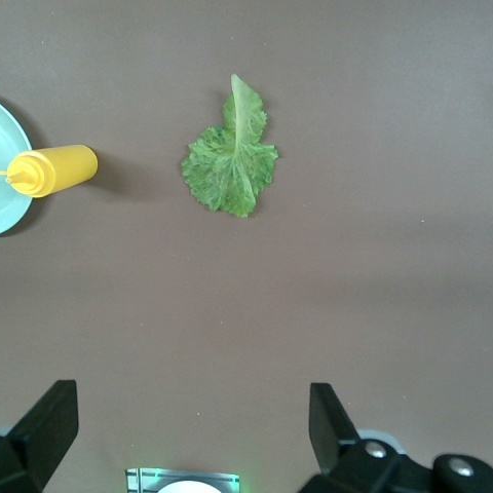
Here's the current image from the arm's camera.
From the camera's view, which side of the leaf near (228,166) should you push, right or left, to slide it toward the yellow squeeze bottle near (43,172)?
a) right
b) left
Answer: a) right
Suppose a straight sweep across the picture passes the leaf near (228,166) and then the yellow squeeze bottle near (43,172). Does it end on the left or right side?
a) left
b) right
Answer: a) left
